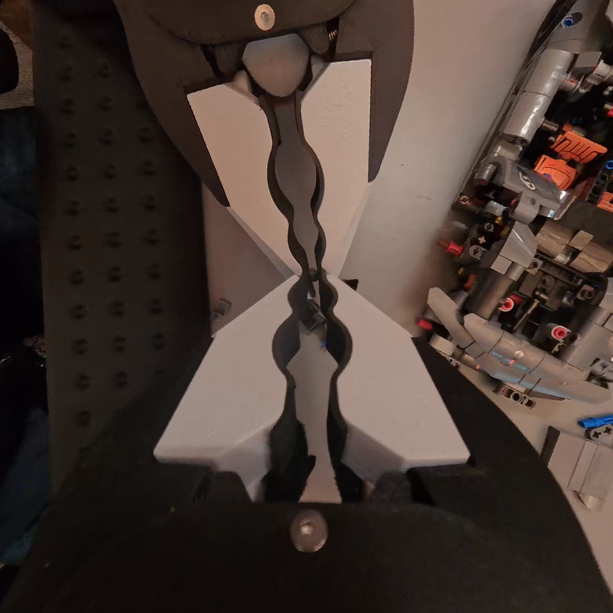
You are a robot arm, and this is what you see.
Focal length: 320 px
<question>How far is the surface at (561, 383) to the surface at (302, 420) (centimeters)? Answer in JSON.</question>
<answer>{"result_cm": 15}</answer>
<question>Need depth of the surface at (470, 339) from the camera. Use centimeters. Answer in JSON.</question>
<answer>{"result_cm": 18}</answer>
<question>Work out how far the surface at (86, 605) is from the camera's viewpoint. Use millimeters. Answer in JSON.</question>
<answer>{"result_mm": 42}</answer>
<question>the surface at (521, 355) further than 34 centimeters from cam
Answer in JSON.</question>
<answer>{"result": false}</answer>
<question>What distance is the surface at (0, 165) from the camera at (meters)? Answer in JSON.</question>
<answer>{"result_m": 0.31}</answer>
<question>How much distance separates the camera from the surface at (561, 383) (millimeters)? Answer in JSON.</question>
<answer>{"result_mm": 173}</answer>
